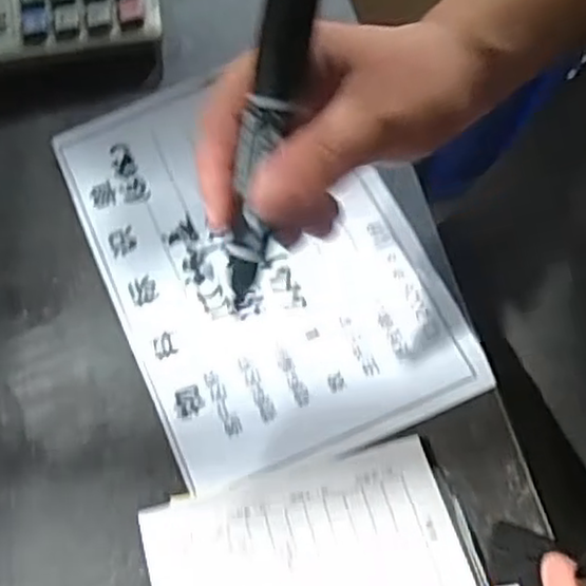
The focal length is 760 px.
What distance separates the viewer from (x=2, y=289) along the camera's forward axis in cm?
37.1

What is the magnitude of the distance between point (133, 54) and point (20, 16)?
68mm

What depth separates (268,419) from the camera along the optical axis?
35.4 centimetres

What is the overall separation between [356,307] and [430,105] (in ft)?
0.442

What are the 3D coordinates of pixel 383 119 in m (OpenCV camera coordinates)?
(0.030, -0.058, 0.253)

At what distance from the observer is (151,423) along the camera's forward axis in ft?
1.156

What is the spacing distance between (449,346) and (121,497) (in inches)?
6.57

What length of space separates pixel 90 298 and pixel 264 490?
12.6 cm

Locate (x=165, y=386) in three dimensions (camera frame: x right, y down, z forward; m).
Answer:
(-0.061, 0.044, 0.358)

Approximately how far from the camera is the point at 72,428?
0.349 metres

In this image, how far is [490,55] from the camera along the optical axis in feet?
0.928

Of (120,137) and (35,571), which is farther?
(120,137)

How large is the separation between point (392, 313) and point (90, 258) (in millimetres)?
154

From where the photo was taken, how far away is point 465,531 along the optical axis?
33.6 centimetres

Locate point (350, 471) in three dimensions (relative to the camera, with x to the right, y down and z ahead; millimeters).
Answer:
(24, 78, 340)

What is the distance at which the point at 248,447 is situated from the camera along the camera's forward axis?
0.349 metres

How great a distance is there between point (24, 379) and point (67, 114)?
0.490 feet

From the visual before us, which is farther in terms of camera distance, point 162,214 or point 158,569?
point 162,214

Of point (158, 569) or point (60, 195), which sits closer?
point (158, 569)

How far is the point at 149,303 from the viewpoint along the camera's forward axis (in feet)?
1.218

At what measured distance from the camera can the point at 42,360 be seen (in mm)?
361
